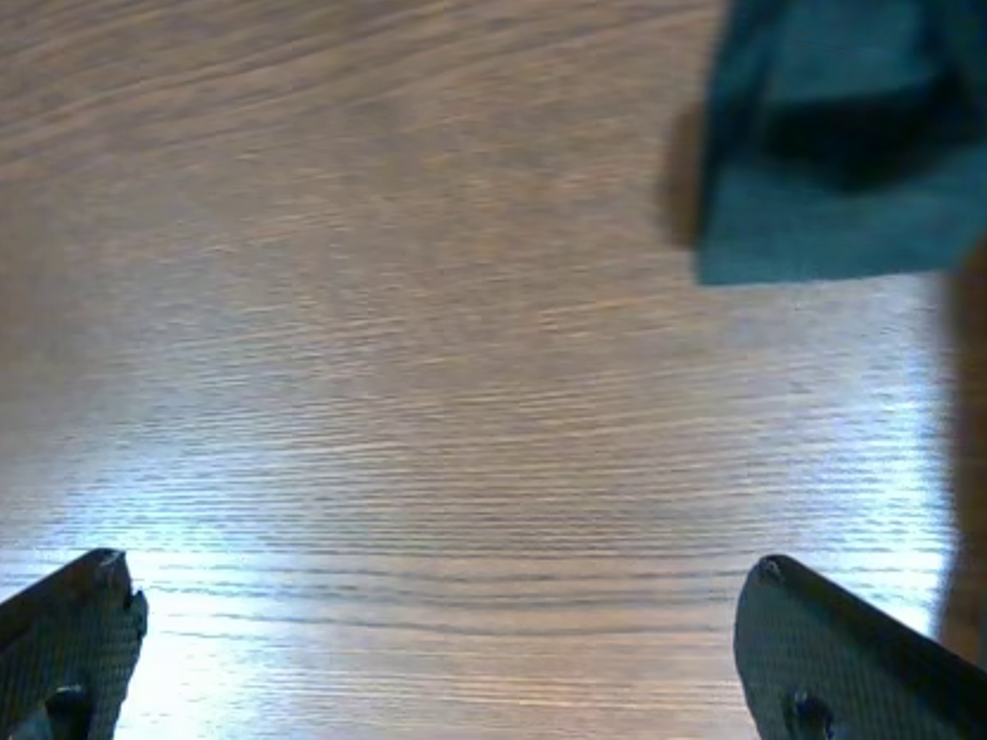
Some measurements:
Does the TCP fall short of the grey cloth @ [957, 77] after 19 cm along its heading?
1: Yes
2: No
2
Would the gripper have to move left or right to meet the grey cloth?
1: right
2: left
1
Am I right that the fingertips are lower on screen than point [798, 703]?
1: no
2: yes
1
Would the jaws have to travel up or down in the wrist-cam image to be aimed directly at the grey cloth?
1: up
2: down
1
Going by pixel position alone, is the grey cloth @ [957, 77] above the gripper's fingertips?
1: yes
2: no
1
